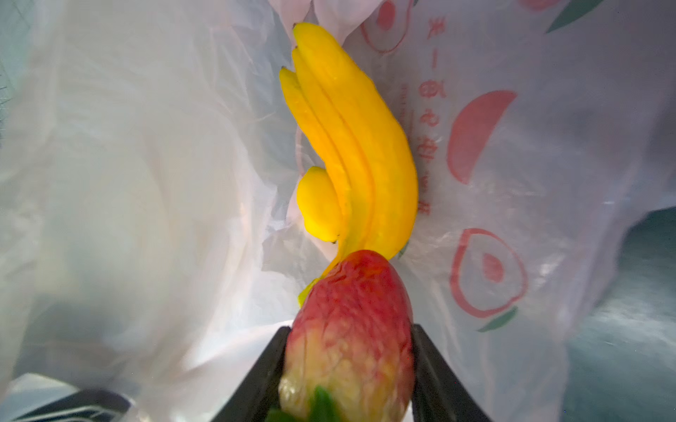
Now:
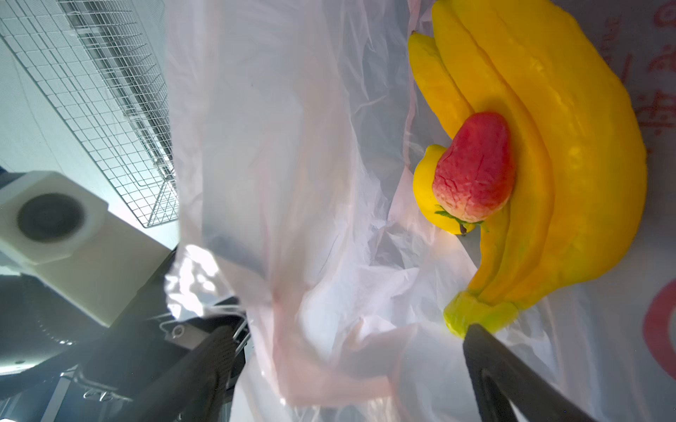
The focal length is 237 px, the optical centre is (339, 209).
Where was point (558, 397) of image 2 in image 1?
on the gripper
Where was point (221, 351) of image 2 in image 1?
on the gripper
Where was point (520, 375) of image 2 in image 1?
on the gripper
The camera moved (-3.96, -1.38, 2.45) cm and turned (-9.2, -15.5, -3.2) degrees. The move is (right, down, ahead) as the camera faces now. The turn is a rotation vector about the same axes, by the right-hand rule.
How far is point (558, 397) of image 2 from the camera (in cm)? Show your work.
Same point in image 1: it moves with the camera, so can't triangulate
Depth by eye ≈ 6.3 cm
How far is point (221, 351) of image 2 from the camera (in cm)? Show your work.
Same point in image 1: it moves with the camera, so can't triangulate
Depth by eye ≈ 9.0 cm
